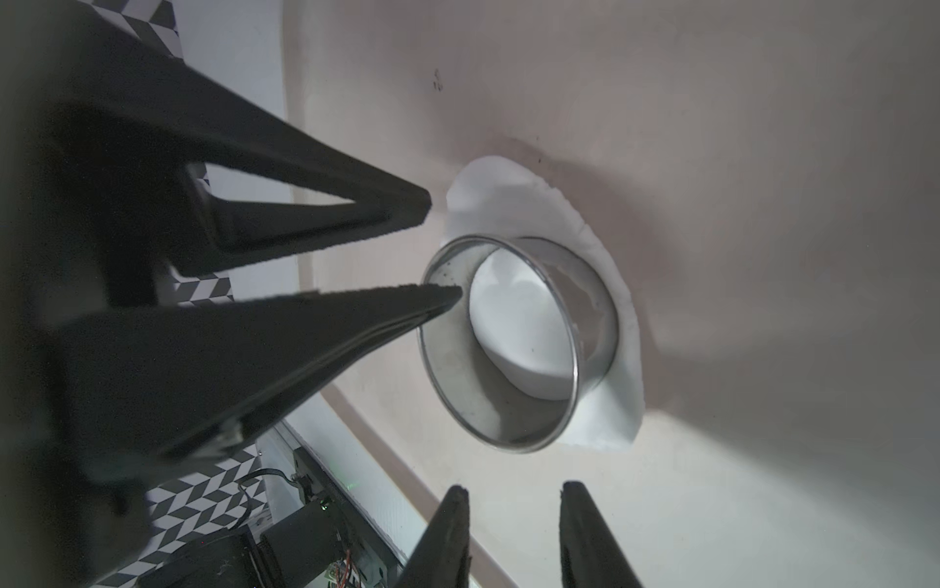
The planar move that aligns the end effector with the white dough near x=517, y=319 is 8 mm right and 23 mm up.
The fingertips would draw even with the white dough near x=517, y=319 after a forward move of 54 mm.
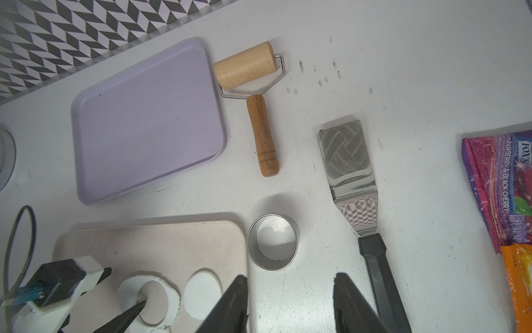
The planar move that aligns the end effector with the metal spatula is 90 mm right and 7 mm up.
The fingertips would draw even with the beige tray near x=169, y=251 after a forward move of 152 mm.
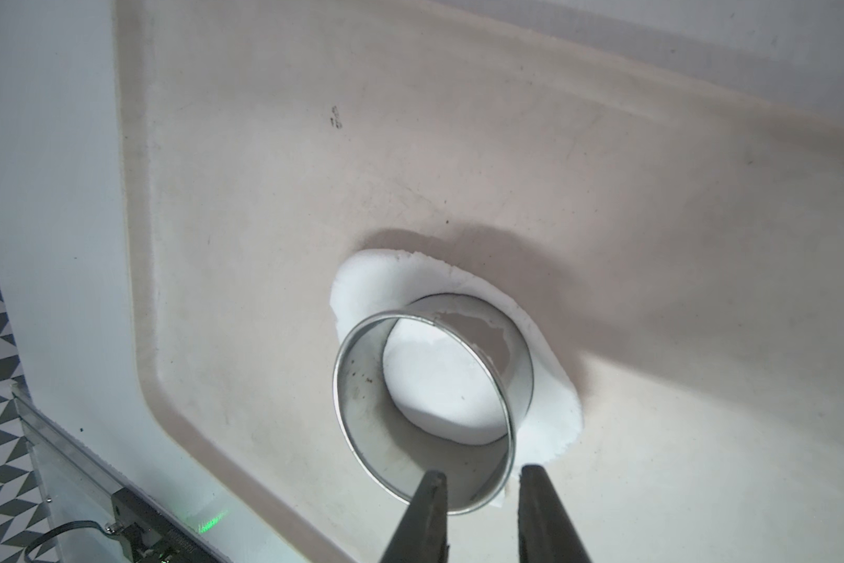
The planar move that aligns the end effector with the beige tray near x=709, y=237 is 69 mm right and 52 mm up.
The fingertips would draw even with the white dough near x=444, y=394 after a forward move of 46 mm.
